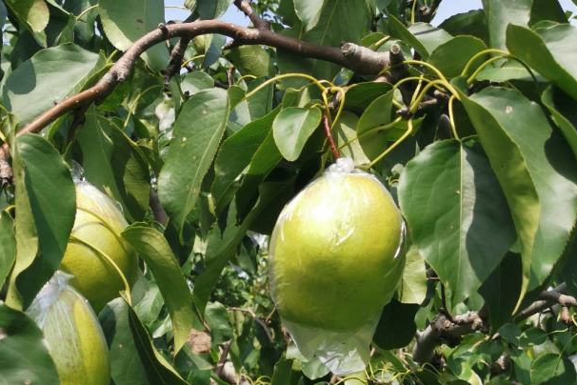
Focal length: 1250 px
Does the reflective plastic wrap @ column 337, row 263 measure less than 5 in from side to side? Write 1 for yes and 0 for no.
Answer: 1
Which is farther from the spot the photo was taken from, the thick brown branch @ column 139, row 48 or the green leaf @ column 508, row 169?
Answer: the thick brown branch
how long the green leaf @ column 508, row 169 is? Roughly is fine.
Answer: about 4 in
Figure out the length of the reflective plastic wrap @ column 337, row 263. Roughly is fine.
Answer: about 5 in
